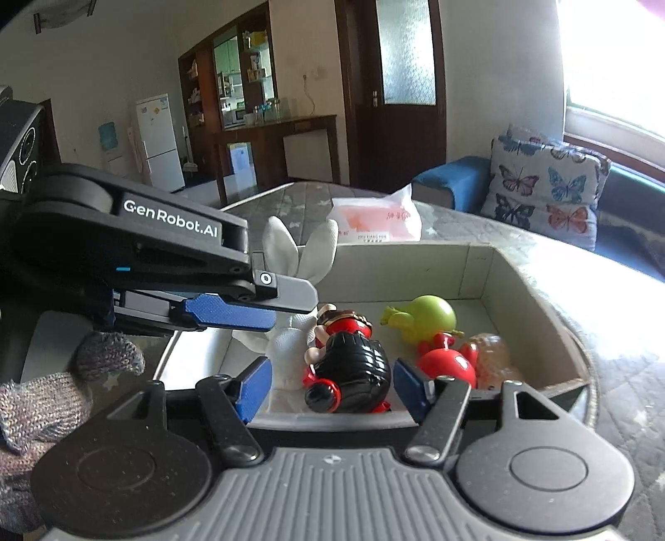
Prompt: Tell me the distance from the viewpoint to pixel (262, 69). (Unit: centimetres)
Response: 261.8 cm.

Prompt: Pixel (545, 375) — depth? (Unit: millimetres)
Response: 187 mm.

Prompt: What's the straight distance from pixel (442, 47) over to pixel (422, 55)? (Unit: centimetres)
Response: 48.0 cm.

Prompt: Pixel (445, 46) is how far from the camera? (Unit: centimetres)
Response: 139.6 cm.

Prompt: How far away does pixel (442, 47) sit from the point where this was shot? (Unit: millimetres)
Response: 1412 mm.

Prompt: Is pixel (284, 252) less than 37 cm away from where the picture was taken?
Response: Yes.

